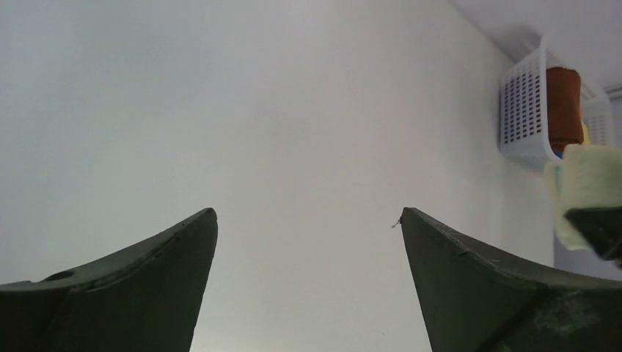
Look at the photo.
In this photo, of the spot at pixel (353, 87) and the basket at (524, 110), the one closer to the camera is the spot at pixel (353, 87).
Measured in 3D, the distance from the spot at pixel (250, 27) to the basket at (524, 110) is 54.7 cm.
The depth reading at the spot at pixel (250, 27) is 37.7 cm.
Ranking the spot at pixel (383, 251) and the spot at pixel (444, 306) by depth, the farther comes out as the spot at pixel (383, 251).
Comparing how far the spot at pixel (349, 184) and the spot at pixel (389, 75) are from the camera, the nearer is the spot at pixel (349, 184).
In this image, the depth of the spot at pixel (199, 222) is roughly 12.5 cm.
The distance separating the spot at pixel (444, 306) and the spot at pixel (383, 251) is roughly 36.7 cm.
